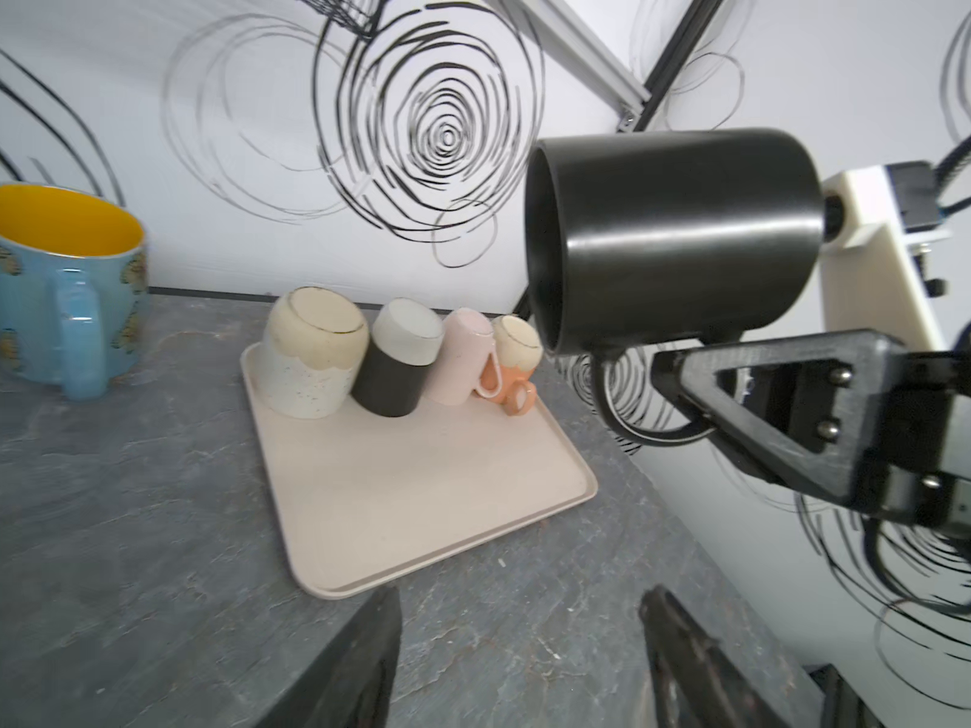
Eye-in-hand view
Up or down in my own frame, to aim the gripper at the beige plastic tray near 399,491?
down
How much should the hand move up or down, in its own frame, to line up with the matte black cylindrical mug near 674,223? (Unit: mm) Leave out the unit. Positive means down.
-67
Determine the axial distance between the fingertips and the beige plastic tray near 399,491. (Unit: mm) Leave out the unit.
248
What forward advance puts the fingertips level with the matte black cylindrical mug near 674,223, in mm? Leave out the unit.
87
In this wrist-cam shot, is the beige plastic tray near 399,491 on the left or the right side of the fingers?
left
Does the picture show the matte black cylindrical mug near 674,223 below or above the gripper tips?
above
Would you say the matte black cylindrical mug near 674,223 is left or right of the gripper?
right
